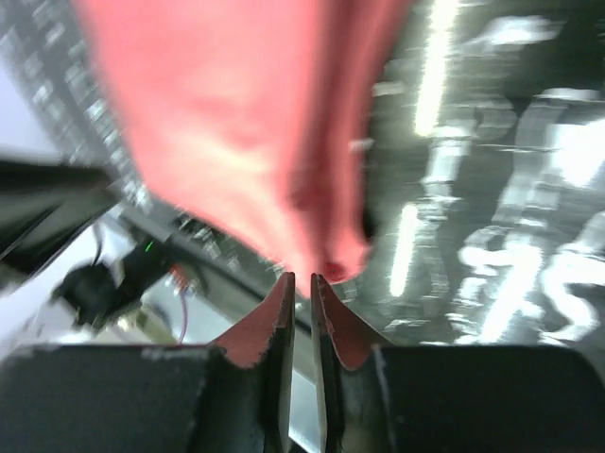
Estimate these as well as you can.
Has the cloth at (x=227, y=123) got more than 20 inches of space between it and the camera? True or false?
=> false
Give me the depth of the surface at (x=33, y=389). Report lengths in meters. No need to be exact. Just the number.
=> 0.03
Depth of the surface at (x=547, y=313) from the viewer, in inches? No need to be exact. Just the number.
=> 8
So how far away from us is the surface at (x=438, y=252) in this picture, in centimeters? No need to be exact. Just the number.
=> 22
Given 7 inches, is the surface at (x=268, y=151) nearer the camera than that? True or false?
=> false
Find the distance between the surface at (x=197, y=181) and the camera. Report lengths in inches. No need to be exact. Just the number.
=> 12
